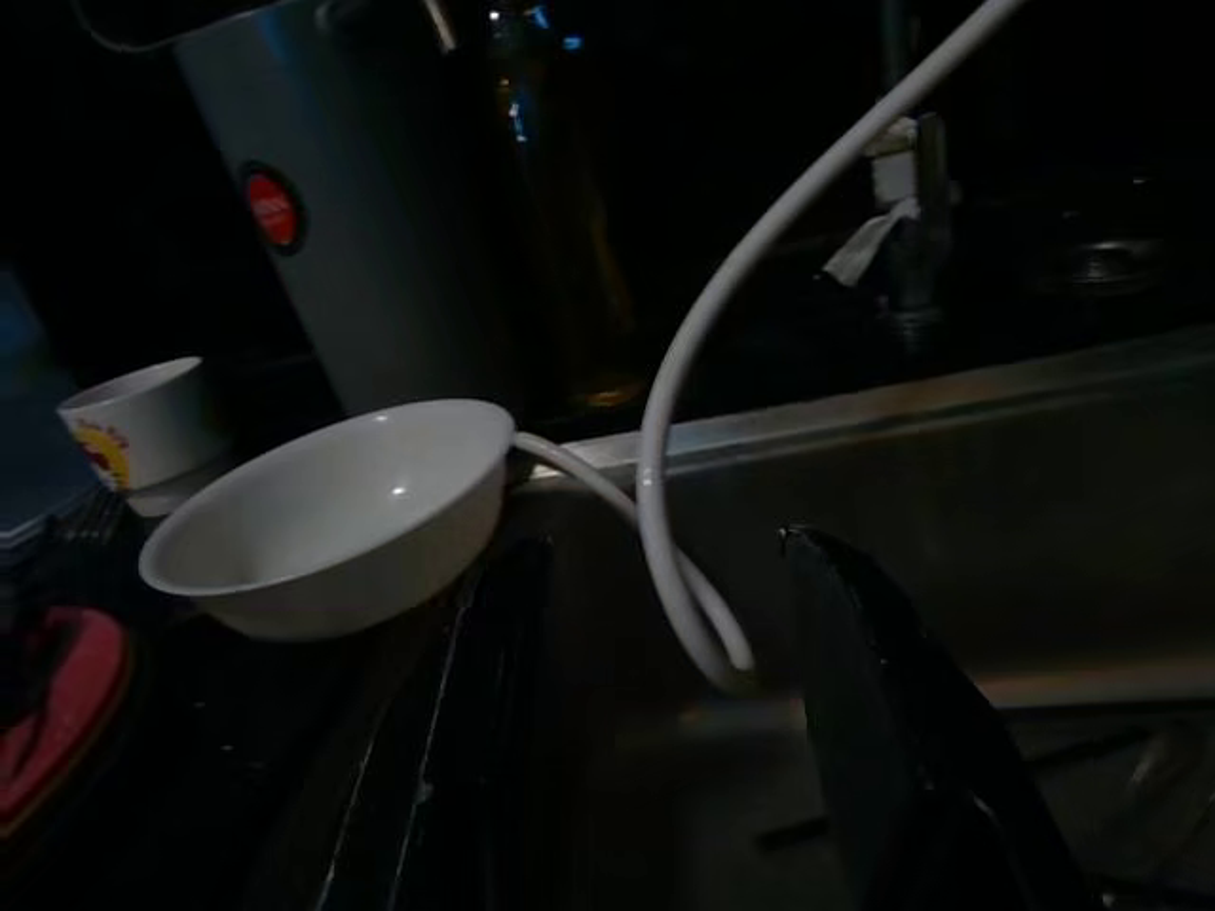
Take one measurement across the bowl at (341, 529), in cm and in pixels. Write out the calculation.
Actual span ≈ 12.4 cm
Endpoints: (183, 597), (506, 459)
Apparent span = √((506 - 183)² + (597 - 459)²) = 351 px
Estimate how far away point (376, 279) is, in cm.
40.6
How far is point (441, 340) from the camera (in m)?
0.429
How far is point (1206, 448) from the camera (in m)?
0.401
